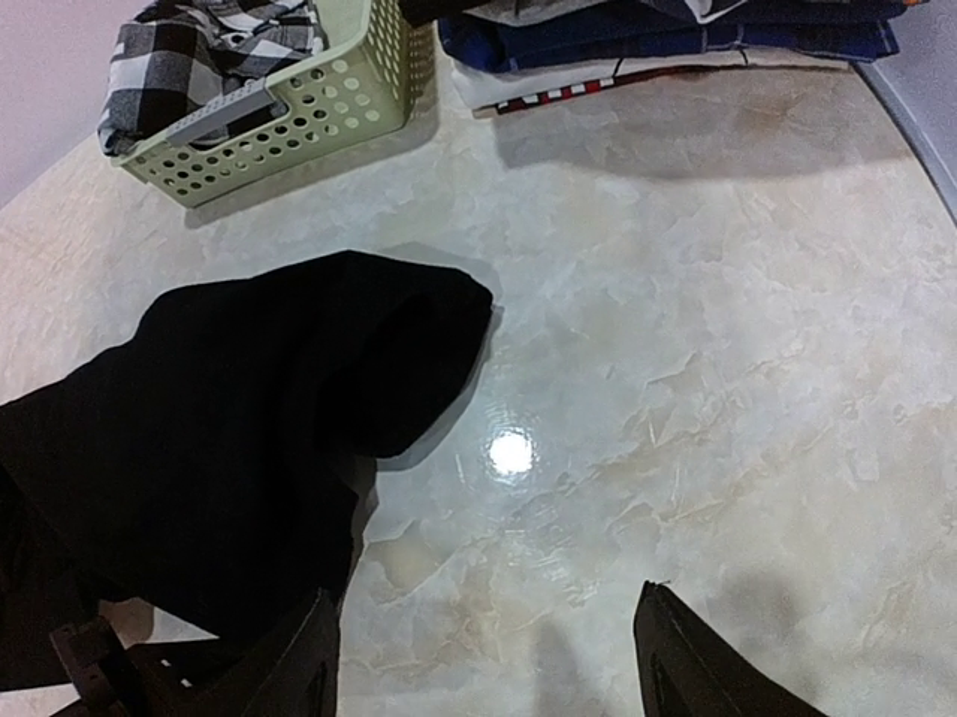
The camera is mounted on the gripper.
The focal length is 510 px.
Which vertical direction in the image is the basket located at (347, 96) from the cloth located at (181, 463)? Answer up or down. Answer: up
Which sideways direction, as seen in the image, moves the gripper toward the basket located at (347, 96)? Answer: left
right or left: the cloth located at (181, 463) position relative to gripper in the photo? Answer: left
